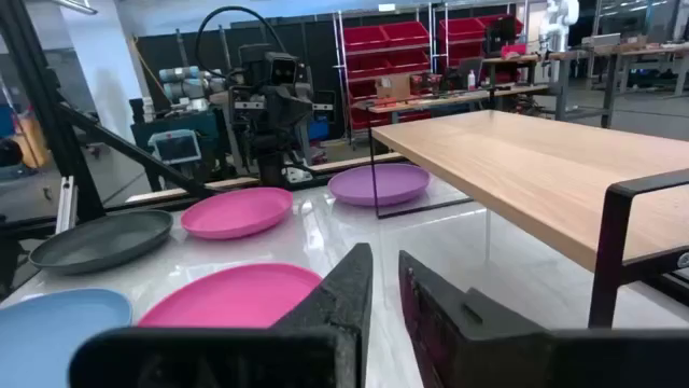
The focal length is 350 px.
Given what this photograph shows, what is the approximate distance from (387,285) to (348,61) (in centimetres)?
358.0

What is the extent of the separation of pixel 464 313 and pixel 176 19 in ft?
15.378

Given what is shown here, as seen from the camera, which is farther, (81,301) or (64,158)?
(64,158)

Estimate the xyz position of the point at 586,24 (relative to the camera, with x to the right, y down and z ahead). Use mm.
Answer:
(3063, -2180, 4389)

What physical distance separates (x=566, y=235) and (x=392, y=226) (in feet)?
1.101

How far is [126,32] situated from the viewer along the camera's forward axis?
3.812 m

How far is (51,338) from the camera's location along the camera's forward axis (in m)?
0.344

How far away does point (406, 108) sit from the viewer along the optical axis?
9.130 feet

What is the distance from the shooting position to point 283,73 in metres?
0.577

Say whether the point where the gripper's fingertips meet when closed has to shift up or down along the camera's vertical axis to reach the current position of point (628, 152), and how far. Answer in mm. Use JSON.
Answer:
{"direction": "up", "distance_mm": 56}

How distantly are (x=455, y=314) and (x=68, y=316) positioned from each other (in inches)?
17.54

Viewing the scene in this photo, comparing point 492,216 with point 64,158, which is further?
point 64,158

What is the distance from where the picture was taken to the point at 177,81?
234.8 cm

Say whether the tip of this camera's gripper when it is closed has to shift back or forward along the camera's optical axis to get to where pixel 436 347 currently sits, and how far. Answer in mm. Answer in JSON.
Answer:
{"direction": "back", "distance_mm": 38}

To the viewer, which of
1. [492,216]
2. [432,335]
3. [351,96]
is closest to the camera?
[432,335]

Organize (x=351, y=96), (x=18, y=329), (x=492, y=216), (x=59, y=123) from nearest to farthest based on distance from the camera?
(x=18, y=329), (x=492, y=216), (x=59, y=123), (x=351, y=96)

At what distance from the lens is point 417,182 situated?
25.36 inches

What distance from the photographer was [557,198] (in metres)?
0.225

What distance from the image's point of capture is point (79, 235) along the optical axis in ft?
1.842

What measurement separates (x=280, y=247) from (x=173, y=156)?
219.8 cm

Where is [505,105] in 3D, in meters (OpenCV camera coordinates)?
(1.418, -0.803, 3.076)

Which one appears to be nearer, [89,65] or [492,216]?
[492,216]

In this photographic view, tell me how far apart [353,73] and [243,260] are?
11.405ft

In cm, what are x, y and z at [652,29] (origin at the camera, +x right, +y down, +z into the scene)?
(372.1, -200.9, 418.7)

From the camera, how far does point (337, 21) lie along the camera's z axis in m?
3.570

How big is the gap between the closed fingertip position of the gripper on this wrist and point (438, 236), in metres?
0.386

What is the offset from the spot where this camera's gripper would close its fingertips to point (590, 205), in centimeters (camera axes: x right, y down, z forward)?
(14.2, -1.3, 10.6)
